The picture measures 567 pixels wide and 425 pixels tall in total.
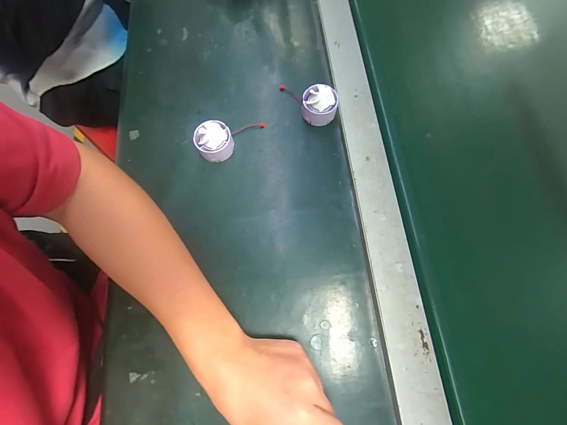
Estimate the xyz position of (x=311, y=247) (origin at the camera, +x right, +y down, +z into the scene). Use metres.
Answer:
(0.033, 0.042, 0.321)

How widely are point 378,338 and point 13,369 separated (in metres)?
0.35

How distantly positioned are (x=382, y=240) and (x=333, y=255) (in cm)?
6.1

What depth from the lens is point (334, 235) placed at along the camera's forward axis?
1.061 feet

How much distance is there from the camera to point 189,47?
41.1cm

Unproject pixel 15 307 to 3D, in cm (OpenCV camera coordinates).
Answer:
(-23.7, 8.4, 23.9)

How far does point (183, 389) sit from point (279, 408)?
0.12 m

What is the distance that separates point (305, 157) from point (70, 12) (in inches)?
15.83

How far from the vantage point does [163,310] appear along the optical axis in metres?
0.25

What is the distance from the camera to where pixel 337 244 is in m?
0.32

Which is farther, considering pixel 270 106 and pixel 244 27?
pixel 244 27

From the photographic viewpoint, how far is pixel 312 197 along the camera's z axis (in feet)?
1.11

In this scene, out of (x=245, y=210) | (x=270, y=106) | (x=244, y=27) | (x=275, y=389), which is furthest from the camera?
(x=244, y=27)

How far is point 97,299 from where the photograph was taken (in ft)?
1.29

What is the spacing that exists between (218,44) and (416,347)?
18.86 inches

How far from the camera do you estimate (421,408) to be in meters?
0.27

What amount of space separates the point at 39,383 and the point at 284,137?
36.9 cm

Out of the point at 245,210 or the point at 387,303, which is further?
the point at 245,210

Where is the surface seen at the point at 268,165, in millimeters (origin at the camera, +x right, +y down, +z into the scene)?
(-20, -62, 357)

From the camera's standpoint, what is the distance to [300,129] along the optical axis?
0.37 metres

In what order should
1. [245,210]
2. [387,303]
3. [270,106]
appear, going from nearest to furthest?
[387,303]
[245,210]
[270,106]

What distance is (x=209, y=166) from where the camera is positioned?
0.36m

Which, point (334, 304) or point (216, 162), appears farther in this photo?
point (216, 162)
